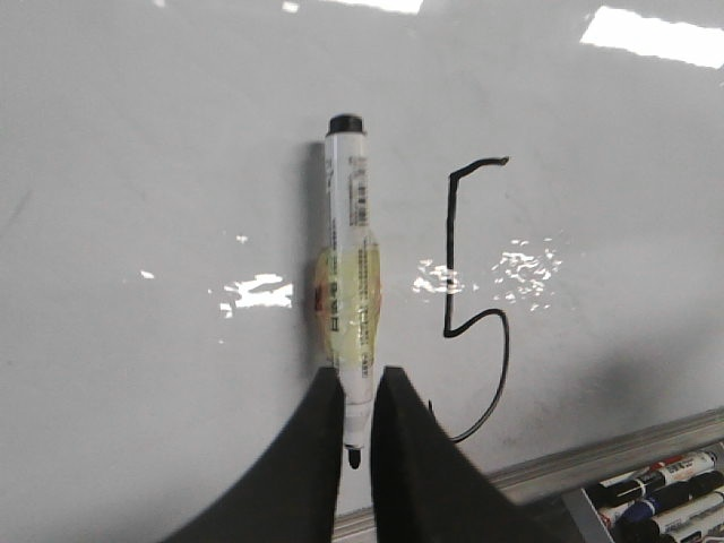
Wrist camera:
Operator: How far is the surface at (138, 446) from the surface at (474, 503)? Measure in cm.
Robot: Roughly 15.7 cm.
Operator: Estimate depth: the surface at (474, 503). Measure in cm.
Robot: The camera is 6.9 cm from the surface at (474, 503).
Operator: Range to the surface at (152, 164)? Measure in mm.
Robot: About 186 mm.
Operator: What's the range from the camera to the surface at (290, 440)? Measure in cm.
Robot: 8.3 cm, roughly.
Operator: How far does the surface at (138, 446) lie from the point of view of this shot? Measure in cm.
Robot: The camera is 19.2 cm from the surface at (138, 446).
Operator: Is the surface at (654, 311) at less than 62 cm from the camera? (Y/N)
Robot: Y.
